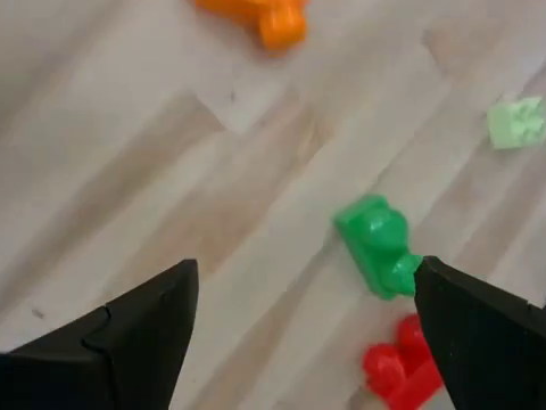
> By how much does the camera's distance to pixel (482, 247) exceed its distance to pixel (5, 145)? Answer in cm. Round it.
9
> What's the straight distance from pixel (5, 145) over to pixel (138, 55)? Answer in cm. Round it.
9
> Give me the range from the camera to pixel (129, 164). Answer in cm. Round it.
21
> Which object lies further away from the lens, pixel (138, 55) or pixel (146, 292)?
pixel (138, 55)
> At what distance from the camera does pixel (212, 136) appear? Answer in cm. Round it.
22
